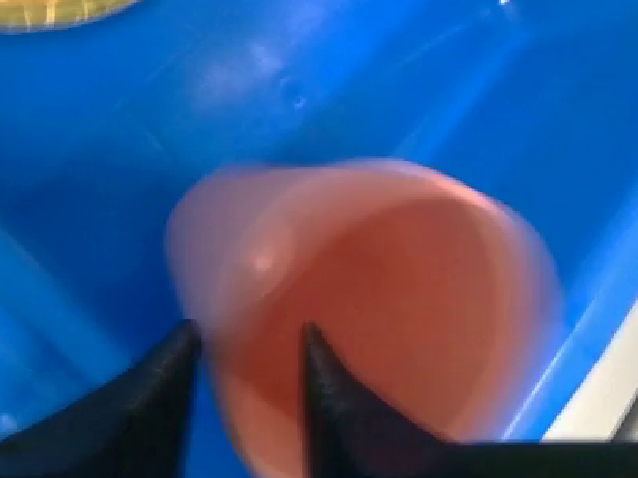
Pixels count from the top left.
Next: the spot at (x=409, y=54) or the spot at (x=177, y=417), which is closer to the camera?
the spot at (x=177, y=417)
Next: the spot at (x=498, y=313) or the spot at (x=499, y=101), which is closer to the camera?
the spot at (x=498, y=313)
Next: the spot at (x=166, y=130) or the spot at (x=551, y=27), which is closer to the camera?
the spot at (x=166, y=130)
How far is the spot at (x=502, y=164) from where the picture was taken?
around 296 mm
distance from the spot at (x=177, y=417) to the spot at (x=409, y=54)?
around 276 mm
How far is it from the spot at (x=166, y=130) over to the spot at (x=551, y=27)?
around 229 mm
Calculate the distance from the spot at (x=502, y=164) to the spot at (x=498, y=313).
around 136 mm
